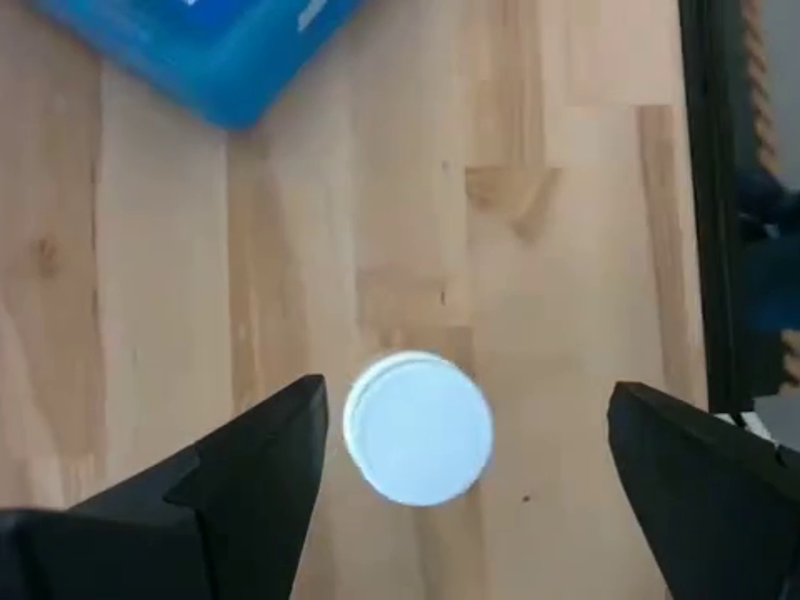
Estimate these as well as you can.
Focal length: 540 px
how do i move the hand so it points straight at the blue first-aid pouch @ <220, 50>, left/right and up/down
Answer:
Left by 7.6 centimeters; up by 7.4 centimeters.
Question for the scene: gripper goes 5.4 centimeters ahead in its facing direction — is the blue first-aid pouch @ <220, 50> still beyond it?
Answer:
Yes.
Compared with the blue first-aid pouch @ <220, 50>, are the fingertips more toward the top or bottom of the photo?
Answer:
Bottom.
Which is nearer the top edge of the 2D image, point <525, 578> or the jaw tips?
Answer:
The jaw tips.
